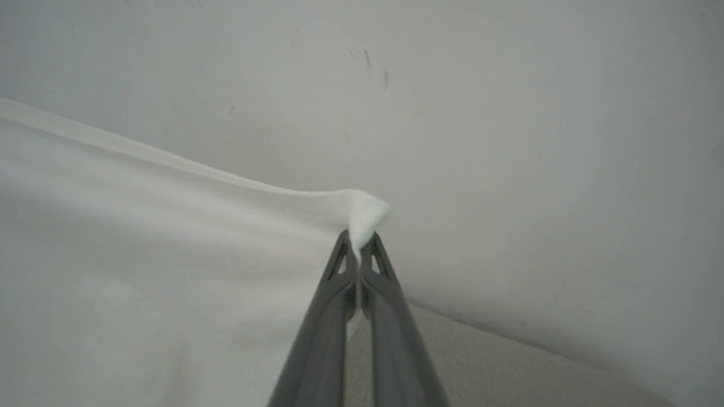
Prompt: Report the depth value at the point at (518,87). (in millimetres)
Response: 205

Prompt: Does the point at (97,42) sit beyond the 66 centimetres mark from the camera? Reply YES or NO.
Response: NO.

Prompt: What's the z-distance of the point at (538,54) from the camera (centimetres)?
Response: 18.8

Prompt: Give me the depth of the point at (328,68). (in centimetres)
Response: 24.0

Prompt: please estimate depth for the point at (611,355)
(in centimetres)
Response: 36.5

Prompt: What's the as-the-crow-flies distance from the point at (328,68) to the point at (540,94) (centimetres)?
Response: 16.9

